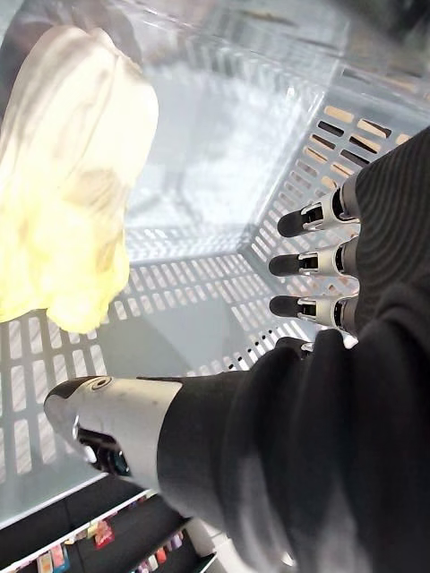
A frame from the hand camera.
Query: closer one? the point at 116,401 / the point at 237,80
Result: The point at 116,401.
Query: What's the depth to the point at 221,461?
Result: Approximately 61mm.
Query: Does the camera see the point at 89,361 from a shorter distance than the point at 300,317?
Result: No.
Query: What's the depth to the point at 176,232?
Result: Approximately 341mm.
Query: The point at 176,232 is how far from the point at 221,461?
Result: Approximately 306mm.
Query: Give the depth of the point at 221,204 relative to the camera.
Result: Approximately 345mm.
